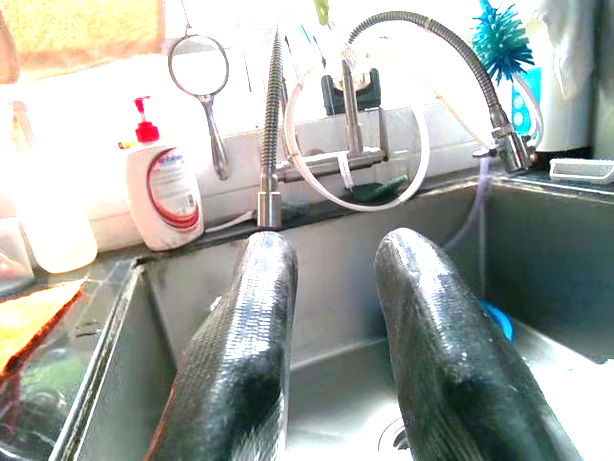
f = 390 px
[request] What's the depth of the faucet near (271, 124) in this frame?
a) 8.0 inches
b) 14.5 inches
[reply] b) 14.5 inches
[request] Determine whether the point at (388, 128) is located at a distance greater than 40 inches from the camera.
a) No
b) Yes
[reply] a) No
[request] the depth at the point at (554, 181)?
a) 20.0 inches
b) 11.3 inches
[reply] a) 20.0 inches
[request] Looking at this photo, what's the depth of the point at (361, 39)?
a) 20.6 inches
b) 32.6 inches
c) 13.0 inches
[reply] a) 20.6 inches
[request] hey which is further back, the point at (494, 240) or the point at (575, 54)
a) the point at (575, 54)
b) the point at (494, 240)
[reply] b) the point at (494, 240)
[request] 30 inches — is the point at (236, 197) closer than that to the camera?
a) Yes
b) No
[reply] a) Yes
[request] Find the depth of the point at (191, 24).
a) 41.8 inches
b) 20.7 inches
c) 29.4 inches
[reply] b) 20.7 inches
